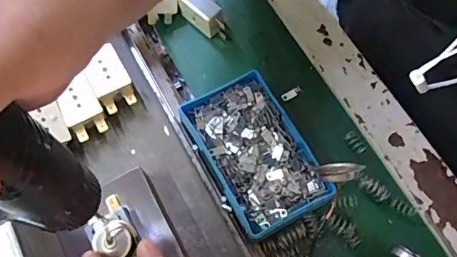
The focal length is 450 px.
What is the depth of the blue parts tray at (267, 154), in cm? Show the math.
Endpoints: (218, 87), (294, 221)
Real size ≈ 11.7 cm
Apparent size = √((294 − 218)² + (221 − 87)²) = 154 px
Depth = focal length × real size / apparent size = 450 × 11.7 / 154 = 34.2 cm
